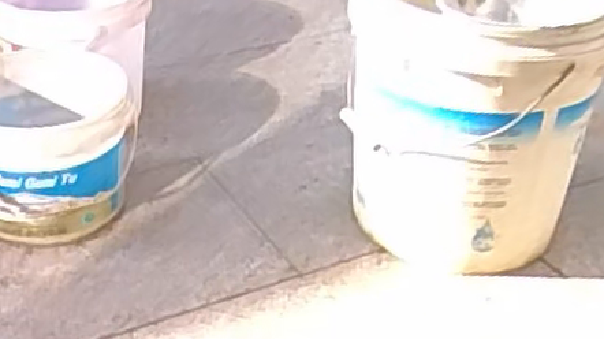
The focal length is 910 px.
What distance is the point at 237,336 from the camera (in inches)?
41.17

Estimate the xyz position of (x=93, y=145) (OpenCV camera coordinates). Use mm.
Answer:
(-255, -29, 1094)

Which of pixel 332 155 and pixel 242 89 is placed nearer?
pixel 332 155

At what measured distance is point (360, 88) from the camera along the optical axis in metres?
1.120

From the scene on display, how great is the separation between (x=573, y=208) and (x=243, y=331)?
54.3 cm

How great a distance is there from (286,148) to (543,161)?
1.441ft

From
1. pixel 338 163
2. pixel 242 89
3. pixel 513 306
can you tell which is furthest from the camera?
pixel 242 89

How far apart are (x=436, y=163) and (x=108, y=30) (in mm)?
519

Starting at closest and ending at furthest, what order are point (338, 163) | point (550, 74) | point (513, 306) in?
point (550, 74) → point (513, 306) → point (338, 163)

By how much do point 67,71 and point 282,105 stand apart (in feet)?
1.305

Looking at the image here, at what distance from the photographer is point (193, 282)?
3.715 ft

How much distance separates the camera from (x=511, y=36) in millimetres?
993

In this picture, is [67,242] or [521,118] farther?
[67,242]

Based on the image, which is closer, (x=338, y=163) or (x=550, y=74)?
(x=550, y=74)

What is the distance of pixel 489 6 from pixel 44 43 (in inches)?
24.06

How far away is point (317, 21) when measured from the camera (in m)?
1.864

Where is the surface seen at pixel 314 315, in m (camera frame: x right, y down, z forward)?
(0.015, 0.172, 1.095)

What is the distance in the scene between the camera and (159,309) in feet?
3.539

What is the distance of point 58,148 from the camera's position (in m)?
1.086

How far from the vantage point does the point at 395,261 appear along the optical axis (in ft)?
3.917

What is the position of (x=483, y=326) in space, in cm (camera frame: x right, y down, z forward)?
(21.4, 18.5, 111.1)

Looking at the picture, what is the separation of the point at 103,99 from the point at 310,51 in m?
0.579

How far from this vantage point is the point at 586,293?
117.8 centimetres
